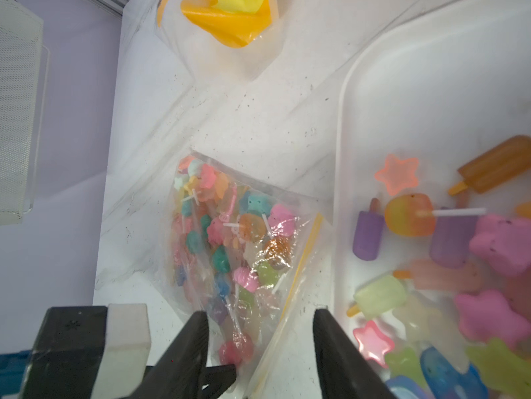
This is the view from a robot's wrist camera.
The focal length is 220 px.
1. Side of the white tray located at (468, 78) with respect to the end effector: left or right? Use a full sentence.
The lateral correction needed for the white tray located at (468, 78) is to the right.
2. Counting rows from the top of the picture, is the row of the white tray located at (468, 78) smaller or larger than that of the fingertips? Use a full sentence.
The row number is smaller for the white tray located at (468, 78).
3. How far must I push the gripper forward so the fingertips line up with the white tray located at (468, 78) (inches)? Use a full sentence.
The fingertips would draw even with the white tray located at (468, 78) after a forward move of 2.5 in.
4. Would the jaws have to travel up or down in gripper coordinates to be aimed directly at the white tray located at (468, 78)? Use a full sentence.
For pointing at the white tray located at (468, 78), the required vertical shift in the end effector's frame is up.
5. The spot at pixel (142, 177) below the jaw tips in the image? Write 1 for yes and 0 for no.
0.
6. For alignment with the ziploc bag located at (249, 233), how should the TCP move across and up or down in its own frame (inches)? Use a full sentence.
To center the ziploc bag located at (249, 233) on the tool axis, the gripper moves 0.3 in left and 1.1 in down.
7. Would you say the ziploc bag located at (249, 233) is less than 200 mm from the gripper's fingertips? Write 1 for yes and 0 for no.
1
